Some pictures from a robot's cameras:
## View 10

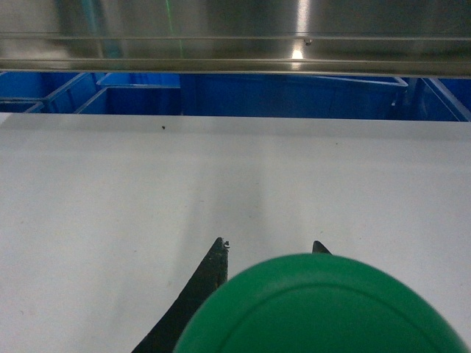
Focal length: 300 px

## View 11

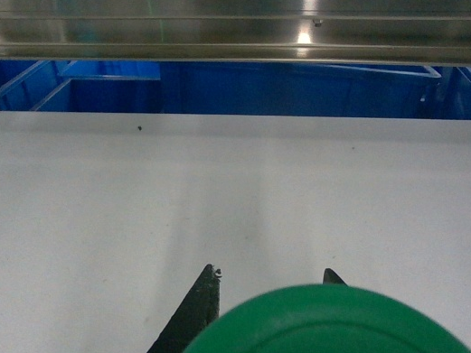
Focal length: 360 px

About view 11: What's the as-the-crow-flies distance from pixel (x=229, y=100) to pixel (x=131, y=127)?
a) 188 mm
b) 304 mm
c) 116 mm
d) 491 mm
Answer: b
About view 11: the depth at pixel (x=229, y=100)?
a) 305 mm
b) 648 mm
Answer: b
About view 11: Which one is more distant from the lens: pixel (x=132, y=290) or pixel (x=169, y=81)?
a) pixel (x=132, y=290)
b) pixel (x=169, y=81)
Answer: b
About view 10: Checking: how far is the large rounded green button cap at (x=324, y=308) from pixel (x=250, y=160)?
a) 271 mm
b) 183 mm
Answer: a
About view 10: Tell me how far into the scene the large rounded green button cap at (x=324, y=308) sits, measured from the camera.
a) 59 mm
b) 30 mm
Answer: a
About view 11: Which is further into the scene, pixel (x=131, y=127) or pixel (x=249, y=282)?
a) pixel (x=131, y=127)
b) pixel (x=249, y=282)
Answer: a
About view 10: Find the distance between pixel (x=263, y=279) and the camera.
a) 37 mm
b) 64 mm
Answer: b
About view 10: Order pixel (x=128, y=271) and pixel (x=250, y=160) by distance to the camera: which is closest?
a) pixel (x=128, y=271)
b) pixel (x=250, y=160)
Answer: a
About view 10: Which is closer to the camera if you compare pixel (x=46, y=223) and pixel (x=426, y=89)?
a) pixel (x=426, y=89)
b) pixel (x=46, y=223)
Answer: b
